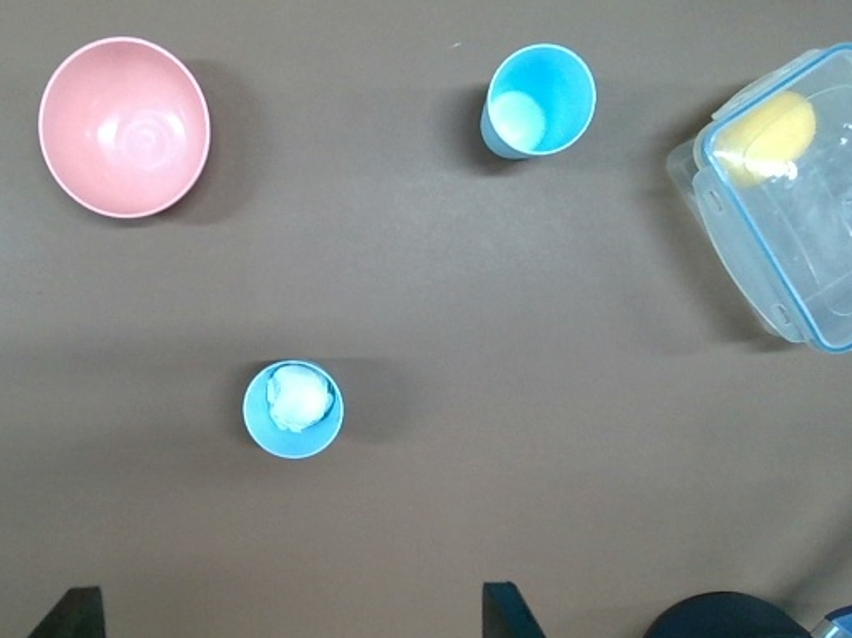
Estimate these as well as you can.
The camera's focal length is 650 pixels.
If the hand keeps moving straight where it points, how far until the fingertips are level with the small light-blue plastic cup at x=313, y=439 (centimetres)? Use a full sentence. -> The forward offset of the small light-blue plastic cup at x=313, y=439 from the gripper's fingertips along the gripper's axis is 36 centimetres.
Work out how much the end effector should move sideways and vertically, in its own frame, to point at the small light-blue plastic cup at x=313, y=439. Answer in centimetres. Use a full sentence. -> To center the small light-blue plastic cup at x=313, y=439 on the tool axis, the gripper moves 1 centimetre to the left and 5 centimetres down.
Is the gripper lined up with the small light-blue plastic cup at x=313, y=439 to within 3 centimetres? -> No
